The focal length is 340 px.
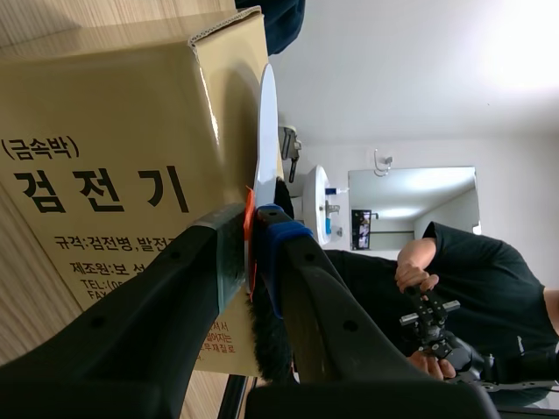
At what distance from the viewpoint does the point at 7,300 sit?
151 mm

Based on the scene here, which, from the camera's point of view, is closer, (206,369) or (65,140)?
(65,140)

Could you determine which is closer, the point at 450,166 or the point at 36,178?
the point at 36,178

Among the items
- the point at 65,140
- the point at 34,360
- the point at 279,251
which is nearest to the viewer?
the point at 34,360

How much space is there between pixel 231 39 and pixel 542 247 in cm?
269.2

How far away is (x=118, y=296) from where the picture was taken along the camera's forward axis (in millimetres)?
70

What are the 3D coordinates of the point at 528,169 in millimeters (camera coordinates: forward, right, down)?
(2235, 1667, -267)

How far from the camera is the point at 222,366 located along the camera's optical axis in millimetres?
194

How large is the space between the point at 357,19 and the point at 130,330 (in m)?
1.543

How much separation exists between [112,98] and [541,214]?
2735mm

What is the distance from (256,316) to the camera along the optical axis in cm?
16.0

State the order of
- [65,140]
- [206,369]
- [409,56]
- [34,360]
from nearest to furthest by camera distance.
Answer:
1. [34,360]
2. [65,140]
3. [206,369]
4. [409,56]

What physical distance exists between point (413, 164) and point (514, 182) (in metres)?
0.659

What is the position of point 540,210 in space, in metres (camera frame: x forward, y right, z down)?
(2.195, 1.713, 0.009)

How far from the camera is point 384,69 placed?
5.427 feet

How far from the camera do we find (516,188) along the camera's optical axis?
224.4 cm

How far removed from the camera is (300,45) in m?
1.517

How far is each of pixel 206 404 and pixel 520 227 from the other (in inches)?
98.49

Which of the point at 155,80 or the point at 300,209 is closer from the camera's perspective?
the point at 155,80

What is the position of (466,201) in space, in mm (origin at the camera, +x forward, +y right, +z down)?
(2439, 1352, -60)

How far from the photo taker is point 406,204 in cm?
289.0

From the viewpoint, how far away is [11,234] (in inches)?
6.05

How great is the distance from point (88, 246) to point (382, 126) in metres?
2.293
